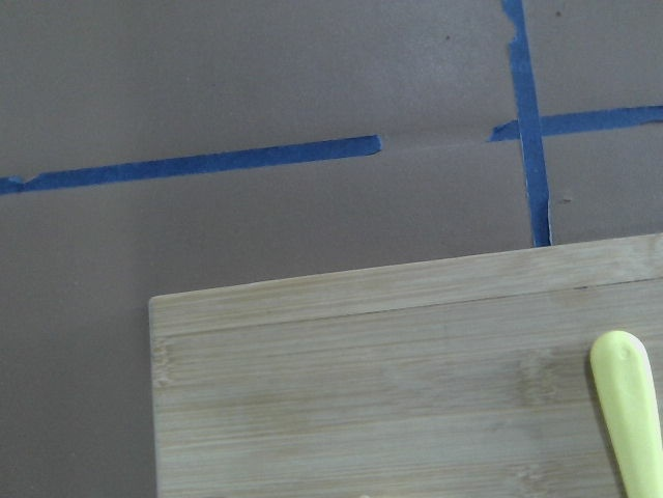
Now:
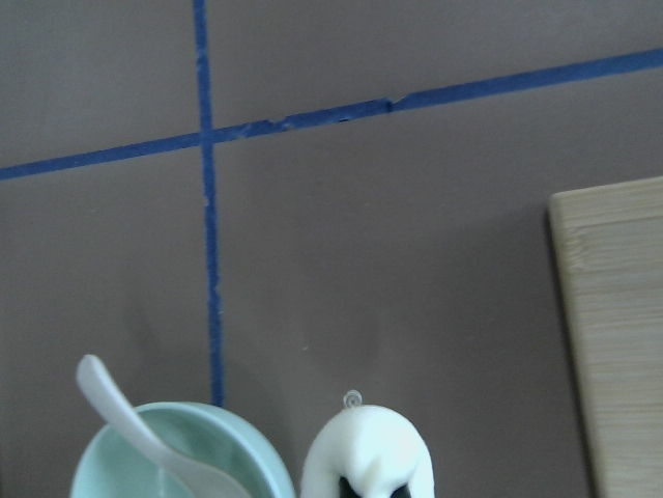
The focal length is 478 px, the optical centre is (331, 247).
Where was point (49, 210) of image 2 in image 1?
out of view
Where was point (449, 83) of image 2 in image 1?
[81, 165]
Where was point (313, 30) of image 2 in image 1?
out of view
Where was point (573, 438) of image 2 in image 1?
out of view
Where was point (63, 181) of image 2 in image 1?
out of view
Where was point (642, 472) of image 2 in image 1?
out of view
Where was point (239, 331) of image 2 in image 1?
out of view
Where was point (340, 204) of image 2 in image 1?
out of view
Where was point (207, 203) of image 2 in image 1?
out of view
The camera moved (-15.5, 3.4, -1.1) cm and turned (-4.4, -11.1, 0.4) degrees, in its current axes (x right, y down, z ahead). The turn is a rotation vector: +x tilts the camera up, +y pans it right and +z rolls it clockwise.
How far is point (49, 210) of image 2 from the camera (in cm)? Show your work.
Match in image 1: out of view, so can't triangulate
Depth by eye: about 37.1 cm
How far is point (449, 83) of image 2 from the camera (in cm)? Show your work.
Match in image 1: (81, 165)
Lens distortion: small
Without the rotation = (81, 165) rotated by (4.4, 11.1, -0.4) degrees = (186, 136)
Parallax in x = 186 - 449 = -263 px
Pixels from centre = 186 - 331 = -145 px
Depth = (focal length * move right - pixels from centre * move ahead) / parallax = (478 * (-15.5) - (-145) * (-1.1)) / (-263) = (-7409 - 159.5) / (-263) = -7568.5 / (-263) = 28.8 cm
